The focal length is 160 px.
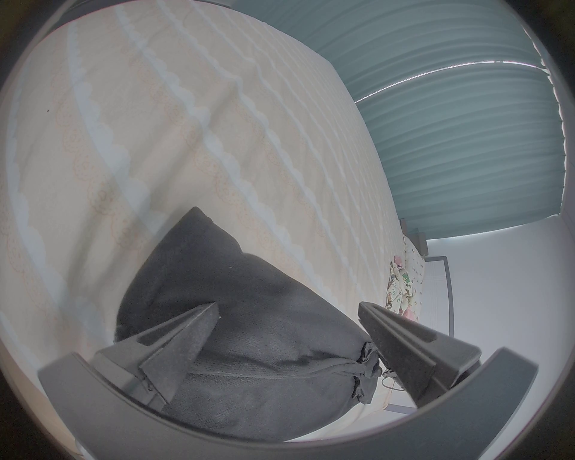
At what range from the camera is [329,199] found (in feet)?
0.825

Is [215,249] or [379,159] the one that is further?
[379,159]

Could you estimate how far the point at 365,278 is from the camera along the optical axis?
0.338 m

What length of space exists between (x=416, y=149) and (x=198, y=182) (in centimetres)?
166.6

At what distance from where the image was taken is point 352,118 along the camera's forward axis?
57.7 cm

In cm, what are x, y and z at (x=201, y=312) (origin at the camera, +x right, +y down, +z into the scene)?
(-4.8, 4.6, 7.4)

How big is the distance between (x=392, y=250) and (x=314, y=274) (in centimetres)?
69.9

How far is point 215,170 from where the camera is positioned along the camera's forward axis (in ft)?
0.384

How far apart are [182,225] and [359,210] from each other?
1.202 ft

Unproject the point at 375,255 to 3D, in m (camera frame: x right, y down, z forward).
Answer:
(0.262, 0.075, 0.423)

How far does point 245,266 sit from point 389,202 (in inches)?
39.83

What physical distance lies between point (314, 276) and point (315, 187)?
126 millimetres

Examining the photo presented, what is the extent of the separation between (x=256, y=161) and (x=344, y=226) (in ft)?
0.664

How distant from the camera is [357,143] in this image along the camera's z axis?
491 mm

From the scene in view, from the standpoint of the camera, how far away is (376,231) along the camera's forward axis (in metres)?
0.464

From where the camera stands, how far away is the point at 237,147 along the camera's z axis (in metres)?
0.135

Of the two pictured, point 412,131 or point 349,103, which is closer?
point 349,103

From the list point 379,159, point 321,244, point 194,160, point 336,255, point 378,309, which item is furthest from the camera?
point 379,159

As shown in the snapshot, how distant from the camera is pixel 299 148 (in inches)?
8.32

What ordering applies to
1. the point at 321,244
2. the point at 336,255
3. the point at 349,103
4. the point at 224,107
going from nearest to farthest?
the point at 224,107 < the point at 321,244 < the point at 336,255 < the point at 349,103

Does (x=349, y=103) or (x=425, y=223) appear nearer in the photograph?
(x=349, y=103)

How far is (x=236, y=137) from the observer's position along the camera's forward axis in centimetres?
13.5

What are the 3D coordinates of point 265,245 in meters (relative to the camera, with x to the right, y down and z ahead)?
(-0.020, 0.014, 0.148)
